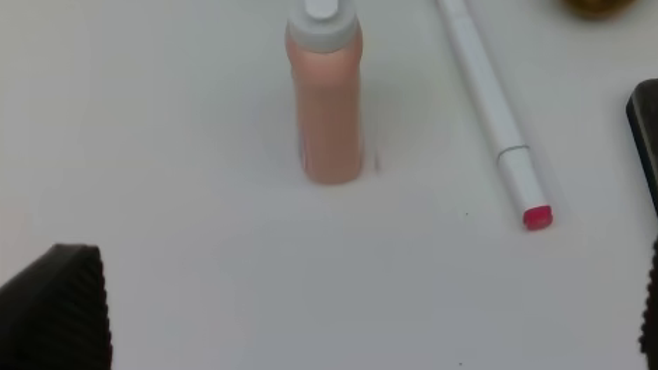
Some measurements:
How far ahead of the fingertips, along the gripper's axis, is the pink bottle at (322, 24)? ~9 inches
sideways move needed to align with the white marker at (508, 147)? right by 3 inches
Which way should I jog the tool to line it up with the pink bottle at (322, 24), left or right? left
